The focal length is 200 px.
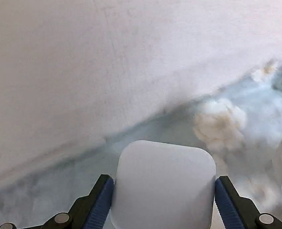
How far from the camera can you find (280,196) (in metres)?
0.236

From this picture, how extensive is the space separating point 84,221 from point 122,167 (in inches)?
1.80

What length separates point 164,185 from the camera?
4.32 inches

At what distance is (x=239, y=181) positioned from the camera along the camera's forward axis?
0.257 meters

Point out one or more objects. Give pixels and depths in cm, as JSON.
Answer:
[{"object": "white rounded-square box", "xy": [163, 189], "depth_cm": 10.9}]

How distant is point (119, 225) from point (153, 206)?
0.025m

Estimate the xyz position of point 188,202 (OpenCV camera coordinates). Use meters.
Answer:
(0.026, 0.050, 0.105)

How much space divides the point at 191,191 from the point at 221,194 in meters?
0.018

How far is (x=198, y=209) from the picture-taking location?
0.103 m

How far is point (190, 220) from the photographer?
0.102 m

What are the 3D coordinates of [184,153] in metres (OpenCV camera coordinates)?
(0.026, 0.023, 0.118)

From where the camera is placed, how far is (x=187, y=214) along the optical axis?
103 mm

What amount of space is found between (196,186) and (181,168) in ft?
0.046

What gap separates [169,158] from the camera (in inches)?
4.58

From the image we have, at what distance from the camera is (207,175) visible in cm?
11.0
